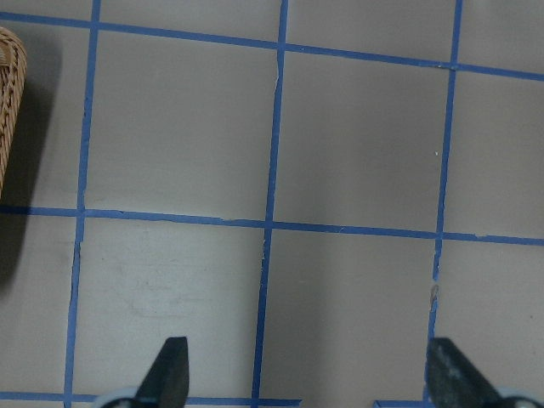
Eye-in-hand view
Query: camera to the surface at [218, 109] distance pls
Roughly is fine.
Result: ~514 mm
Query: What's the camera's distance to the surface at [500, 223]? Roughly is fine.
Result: ~559 mm
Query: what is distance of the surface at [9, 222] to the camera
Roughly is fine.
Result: ~488 mm
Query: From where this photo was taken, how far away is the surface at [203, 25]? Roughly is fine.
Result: ~511 mm
